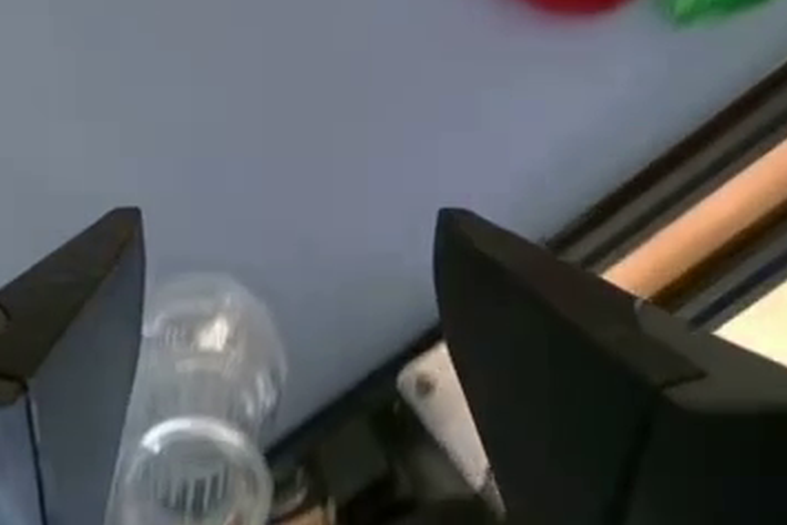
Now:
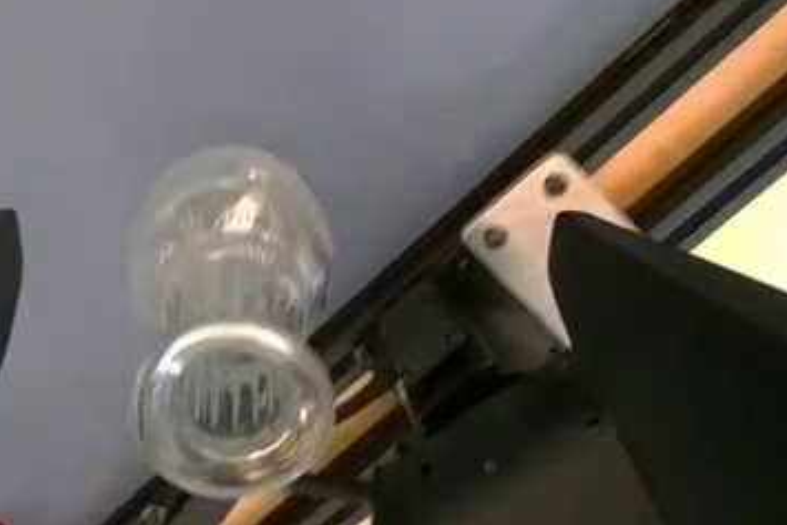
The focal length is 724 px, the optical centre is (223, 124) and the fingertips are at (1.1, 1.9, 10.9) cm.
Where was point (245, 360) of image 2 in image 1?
[203, 456]
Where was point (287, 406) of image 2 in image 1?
[232, 498]
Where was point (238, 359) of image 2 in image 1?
[197, 455]
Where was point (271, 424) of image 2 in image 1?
[218, 510]
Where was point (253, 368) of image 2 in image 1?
[208, 465]
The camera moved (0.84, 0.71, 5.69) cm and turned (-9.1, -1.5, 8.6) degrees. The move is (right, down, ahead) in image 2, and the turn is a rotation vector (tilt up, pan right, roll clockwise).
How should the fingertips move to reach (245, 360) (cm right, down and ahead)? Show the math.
Same point in image 1: (203, 456)
Lens distortion: small
Corrected for the turn = (203, 456) rotated by (9.1, 1.5, -8.6) degrees = (261, 324)
Shift in y = 324 - 360 = -36 px
Pixels from centre = 324 - 124 = 200 px
Depth = (focal length × move down - pixels from centre × move ahead) / shift = (724 × 0.71 - 200 × 5.69) / (-36) = (514.04 - 1138) / (-36) = -623.96 / (-36) = 17.3 cm
Right of the camera = (x - centre x) × depth / focal length = (245 - 223) × 17.3 / 724 = 0.5 cm
Down from the camera = (y - centre y) × depth / focal length = (360 - 124) × 17.3 / 724 = 5.6 cm
From the fingertips = (right, down, depth) - fingertips = (0.5, 5.6, 17.3) - (1.1, 1.9, 10.9) = (-0.6, 3.7, 6.4) cm
Between the fingers? no
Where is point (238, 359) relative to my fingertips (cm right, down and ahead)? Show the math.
Same point in image 1: (197, 455)
Lens distortion: small
Corrected for the turn = (197, 455) rotated by (9.1, 1.5, -8.6) degrees = (256, 324)
Shift in y = 324 - 359 = -35 px
Pixels from centre = 324 - 124 = 200 px
Depth = (focal length × move down - pixels from centre × move ahead) / shift = (724 × 0.71 - 200 × 5.69) / (-35) = (514.04 - 1138) / (-35) = -623.96 / (-35) = 17.8 cm
Right of the camera = (x - centre x) × depth / focal length = (238 - 223) × 17.8 / 724 = 0.4 cm
Down from the camera = (y - centre y) × depth / focal length = (359 - 124) × 17.8 / 724 = 5.8 cm
From the fingertips = (right, down, depth) - fingertips = (0.4, 5.8, 17.8) - (1.1, 1.9, 10.9) = (-0.7, 3.9, 6.9) cm
Between the fingers? no
